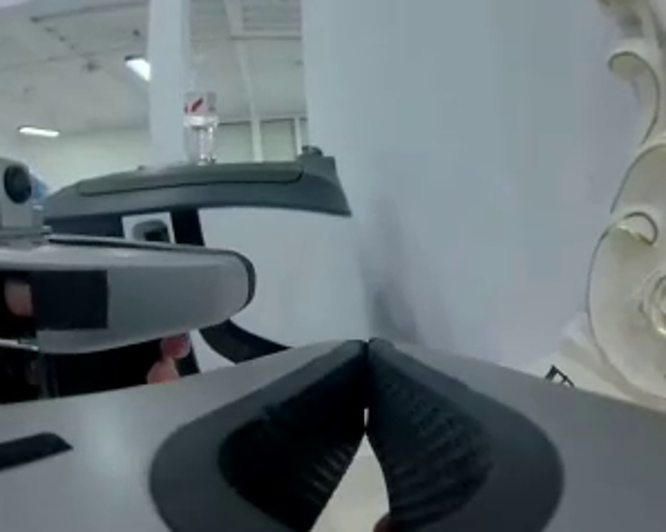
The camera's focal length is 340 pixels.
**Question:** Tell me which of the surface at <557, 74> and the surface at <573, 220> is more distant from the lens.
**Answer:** The surface at <573, 220>.

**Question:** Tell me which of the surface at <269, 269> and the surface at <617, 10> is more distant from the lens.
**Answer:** The surface at <269, 269>.

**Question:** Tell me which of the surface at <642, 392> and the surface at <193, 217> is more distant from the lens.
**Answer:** The surface at <193, 217>.

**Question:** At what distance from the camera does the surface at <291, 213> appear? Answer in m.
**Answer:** 0.520 metres.

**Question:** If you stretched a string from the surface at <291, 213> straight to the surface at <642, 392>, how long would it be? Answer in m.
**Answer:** 0.472 metres.

